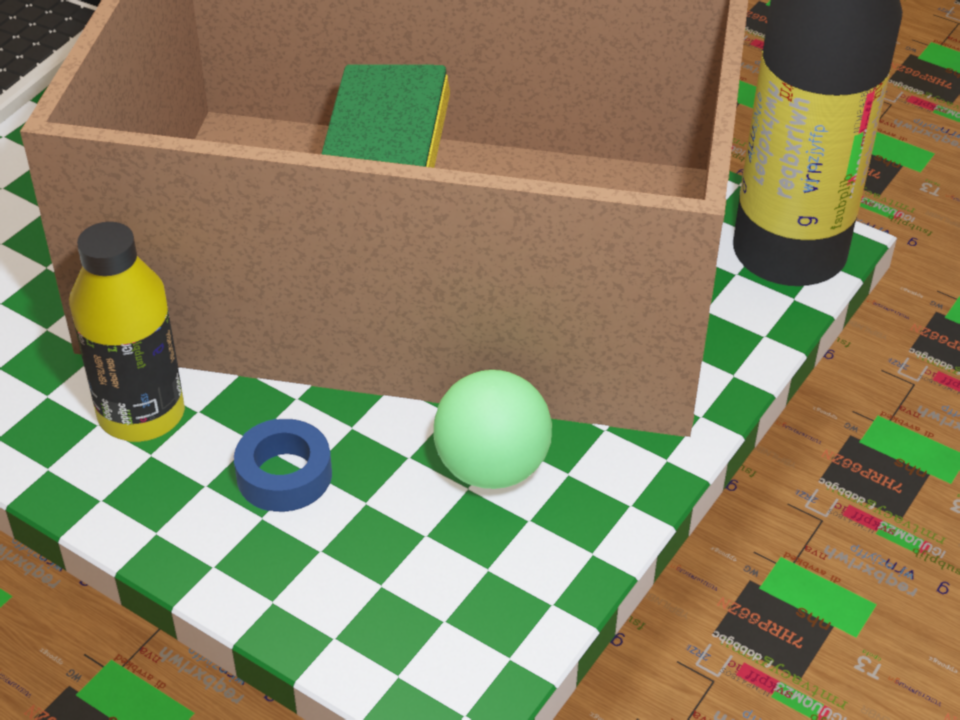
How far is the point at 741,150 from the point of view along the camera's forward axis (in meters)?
2.303

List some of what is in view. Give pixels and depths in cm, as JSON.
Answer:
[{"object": "sponge", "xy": [389, 114], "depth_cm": 101.7}, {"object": "ball", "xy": [492, 429], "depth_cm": 87.3}]

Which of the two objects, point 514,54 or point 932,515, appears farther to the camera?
point 932,515

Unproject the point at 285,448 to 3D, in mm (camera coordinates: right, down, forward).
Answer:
(-112, 51, 933)

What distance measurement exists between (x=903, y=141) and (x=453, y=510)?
1.595m

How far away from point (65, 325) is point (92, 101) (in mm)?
150

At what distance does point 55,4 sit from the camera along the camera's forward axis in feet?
4.057

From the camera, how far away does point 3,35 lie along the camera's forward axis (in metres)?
1.205

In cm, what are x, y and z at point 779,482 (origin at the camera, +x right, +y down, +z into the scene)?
(34.6, 14.2, 186.5)

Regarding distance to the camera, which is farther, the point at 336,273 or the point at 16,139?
the point at 16,139

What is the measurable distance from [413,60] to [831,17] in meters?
0.311

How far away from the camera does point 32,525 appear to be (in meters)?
0.900

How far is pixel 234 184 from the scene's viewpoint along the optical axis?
2.862ft

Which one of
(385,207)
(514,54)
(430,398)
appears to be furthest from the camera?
(514,54)

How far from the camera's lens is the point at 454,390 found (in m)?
0.893

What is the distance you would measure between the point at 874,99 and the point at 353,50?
359 mm

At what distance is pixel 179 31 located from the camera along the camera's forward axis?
1.078 meters

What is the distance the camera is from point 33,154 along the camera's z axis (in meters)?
0.883
